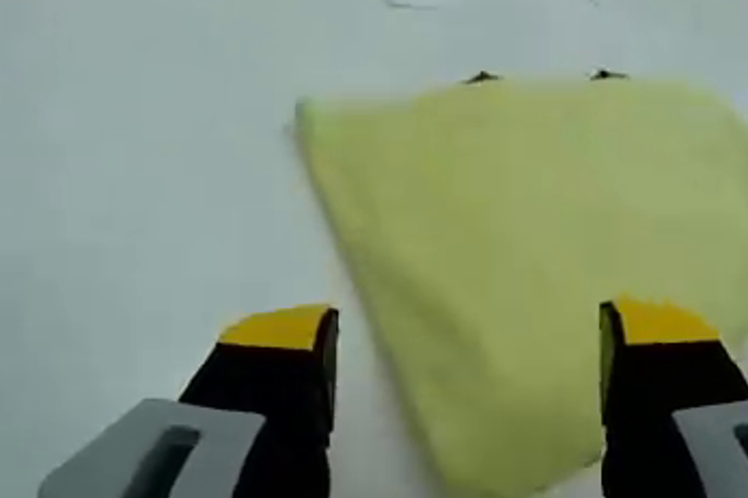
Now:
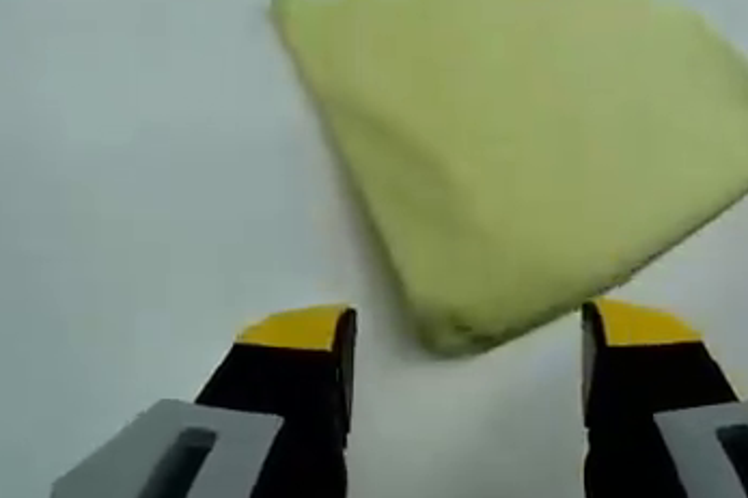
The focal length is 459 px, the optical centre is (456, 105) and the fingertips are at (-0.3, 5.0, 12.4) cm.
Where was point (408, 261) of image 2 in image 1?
[443, 441]
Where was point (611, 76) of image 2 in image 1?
[639, 200]
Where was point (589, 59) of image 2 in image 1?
[619, 181]
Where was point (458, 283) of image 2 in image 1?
[484, 453]
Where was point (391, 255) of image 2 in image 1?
[428, 438]
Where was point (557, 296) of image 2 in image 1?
[576, 447]
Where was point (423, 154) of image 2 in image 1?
[453, 317]
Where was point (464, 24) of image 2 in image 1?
[495, 150]
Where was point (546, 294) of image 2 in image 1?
[565, 446]
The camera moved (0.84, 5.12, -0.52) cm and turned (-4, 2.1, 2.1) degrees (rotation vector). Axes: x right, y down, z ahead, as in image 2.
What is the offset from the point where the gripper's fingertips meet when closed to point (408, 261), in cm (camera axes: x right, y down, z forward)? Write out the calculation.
In image 1: (443, 441)
Lens distortion: too large to triangulate
Estimated depth ≈ 13.9 cm
Right of the camera ≈ -1.5 cm
Down from the camera ≈ 4.9 cm
From the fingertips = (right, down, depth) - fingertips = (-1.5, 4.9, 13.9) - (-0.3, 5.0, 12.4) = (-1.2, -0.1, 1.5) cm
Between the fingers? maybe
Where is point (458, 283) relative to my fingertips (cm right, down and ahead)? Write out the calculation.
In image 1: (484, 453)
Lens distortion: too large to triangulate
Estimated depth ≈ 13.9 cm
Right of the camera ≈ 0.1 cm
Down from the camera ≈ 5.7 cm
From the fingertips = (right, down, depth) - fingertips = (0.1, 5.7, 13.9) - (-0.3, 5.0, 12.4) = (0.4, 0.7, 1.5) cm
Between the fingers? maybe
